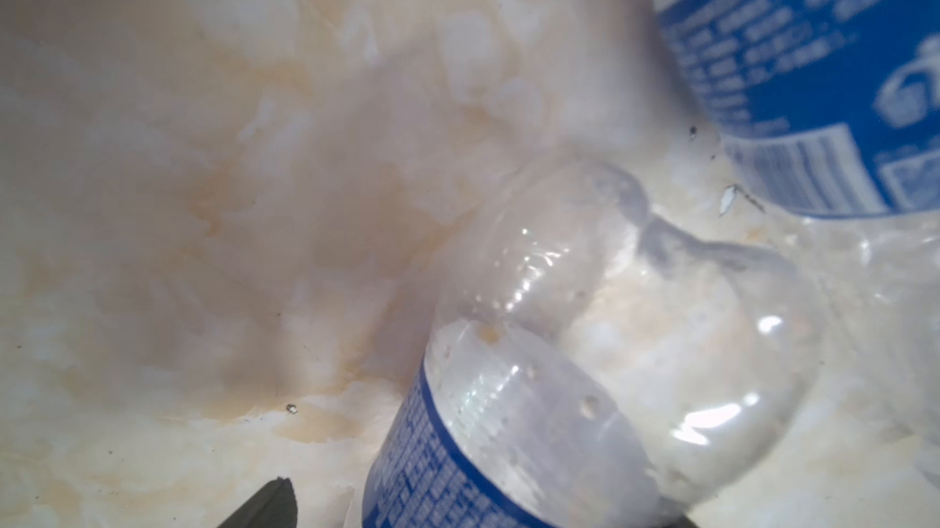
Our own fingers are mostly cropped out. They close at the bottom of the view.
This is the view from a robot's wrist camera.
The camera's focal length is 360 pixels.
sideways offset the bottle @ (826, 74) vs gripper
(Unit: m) 0.052m to the right
